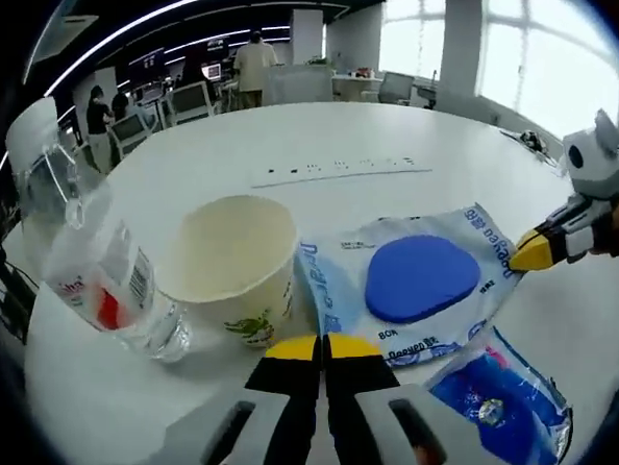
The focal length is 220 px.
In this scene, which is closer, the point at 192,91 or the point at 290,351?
the point at 290,351

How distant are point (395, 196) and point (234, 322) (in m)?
0.238

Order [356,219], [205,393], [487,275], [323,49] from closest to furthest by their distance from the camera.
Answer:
1. [205,393]
2. [487,275]
3. [356,219]
4. [323,49]

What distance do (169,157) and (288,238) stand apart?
472 millimetres

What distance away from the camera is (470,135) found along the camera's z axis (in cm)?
56.4

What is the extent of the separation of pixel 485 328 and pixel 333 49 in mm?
6273

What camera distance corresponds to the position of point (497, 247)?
0.523 ft

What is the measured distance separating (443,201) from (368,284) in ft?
0.613

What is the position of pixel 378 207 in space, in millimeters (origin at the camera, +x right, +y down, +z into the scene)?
(80, -29, 244)

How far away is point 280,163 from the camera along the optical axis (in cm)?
33.3

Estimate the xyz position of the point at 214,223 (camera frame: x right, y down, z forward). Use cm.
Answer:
(-5.3, -0.5, 11.5)

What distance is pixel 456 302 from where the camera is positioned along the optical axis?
14.0cm

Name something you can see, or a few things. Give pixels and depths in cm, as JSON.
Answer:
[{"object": "built-in socket strip", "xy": [342, 169], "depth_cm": 31.4}, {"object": "person standing", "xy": [255, 65], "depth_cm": 180.8}]

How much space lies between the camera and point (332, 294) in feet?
0.503

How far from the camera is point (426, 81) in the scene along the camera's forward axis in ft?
7.599

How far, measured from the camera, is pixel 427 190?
27.4 centimetres

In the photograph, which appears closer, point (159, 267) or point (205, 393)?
point (159, 267)

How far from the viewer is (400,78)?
84.85 inches
